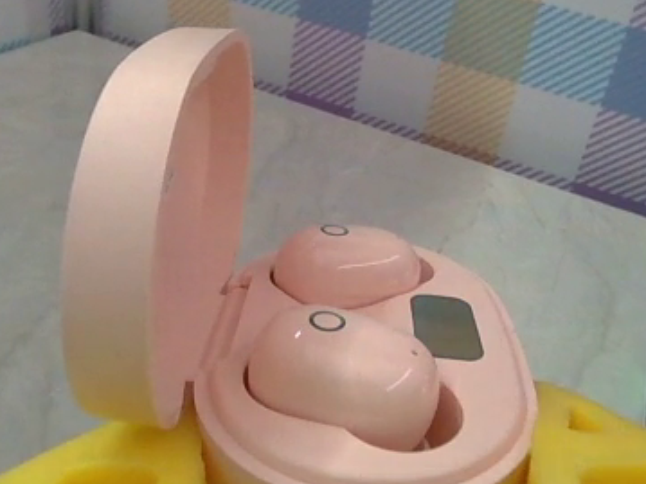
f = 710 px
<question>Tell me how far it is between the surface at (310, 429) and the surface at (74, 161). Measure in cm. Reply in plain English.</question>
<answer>The distance of the surface at (310, 429) from the surface at (74, 161) is about 59.0 cm.</answer>
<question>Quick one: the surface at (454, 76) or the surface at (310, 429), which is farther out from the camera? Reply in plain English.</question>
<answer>From the camera's viewpoint, the farther of the surface at (310, 429) and the surface at (454, 76) is the surface at (454, 76).</answer>
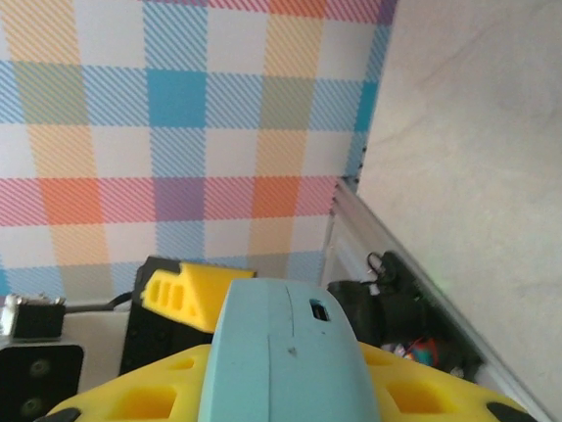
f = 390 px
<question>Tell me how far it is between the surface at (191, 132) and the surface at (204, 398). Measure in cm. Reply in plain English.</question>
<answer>The distance of the surface at (191, 132) from the surface at (204, 398) is about 59.5 cm.</answer>
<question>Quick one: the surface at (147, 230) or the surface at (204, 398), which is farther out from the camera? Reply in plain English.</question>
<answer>From the camera's viewpoint, the farther of the surface at (204, 398) and the surface at (147, 230) is the surface at (147, 230).</answer>
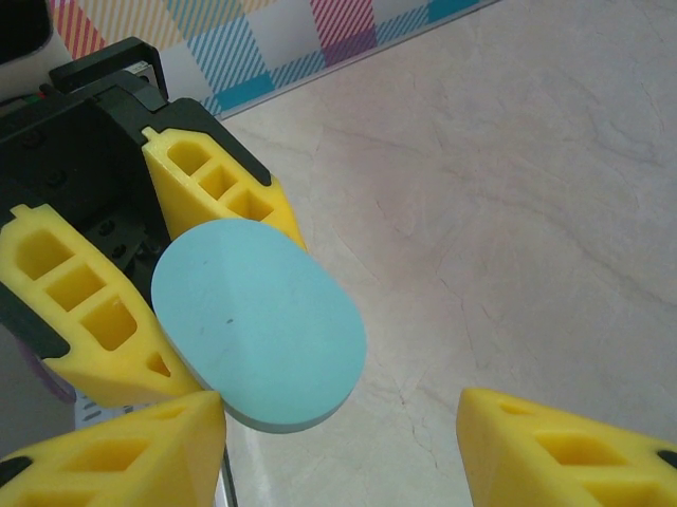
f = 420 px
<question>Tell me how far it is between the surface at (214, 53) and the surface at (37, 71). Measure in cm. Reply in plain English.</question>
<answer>The distance of the surface at (214, 53) from the surface at (37, 71) is about 50.1 cm.</answer>
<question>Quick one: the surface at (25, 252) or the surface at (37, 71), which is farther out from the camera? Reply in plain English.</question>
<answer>From the camera's viewpoint, the farther of the surface at (37, 71) and the surface at (25, 252) is the surface at (37, 71).</answer>
